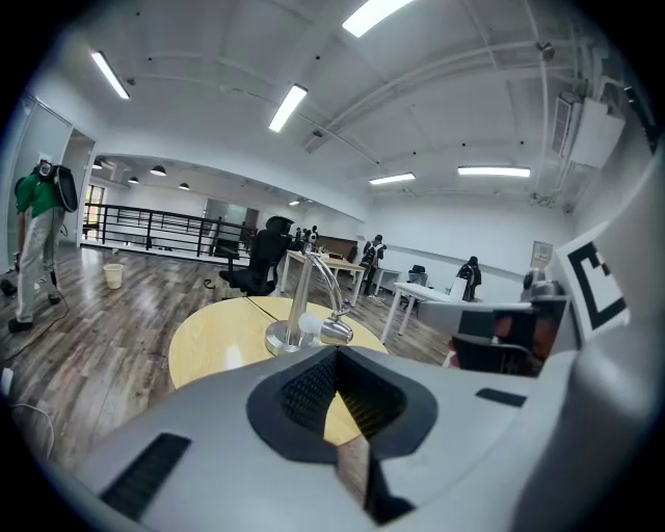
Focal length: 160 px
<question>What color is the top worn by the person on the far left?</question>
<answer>Green</answer>
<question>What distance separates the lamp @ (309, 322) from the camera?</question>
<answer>about 0.33 m</answer>
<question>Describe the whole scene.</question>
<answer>A wide fisheye view shows a large white-walled room with a wood-look floor, ceiling lights and several tables. A metal desk lamp stands on a round, light wooden table just beyond the gripper, with a black office chair behind it. A person stands at the left, and a black railing runs across the back.</answer>
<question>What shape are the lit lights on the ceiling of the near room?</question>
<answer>They are long, narrow rectangles.</answer>
